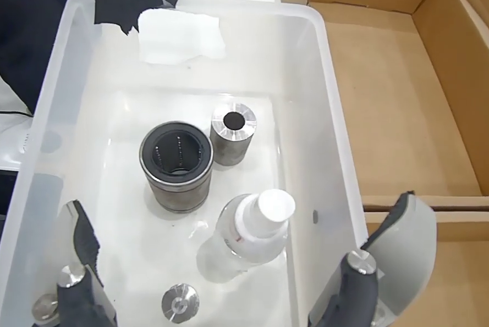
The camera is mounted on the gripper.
Need the smaller steel cylinder's length.
about 0.060m
Find the white scrap. Give the pixel, then the depth in m.
(180,39), 0.224m
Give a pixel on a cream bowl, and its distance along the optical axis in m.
not in view
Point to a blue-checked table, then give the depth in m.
not in the image
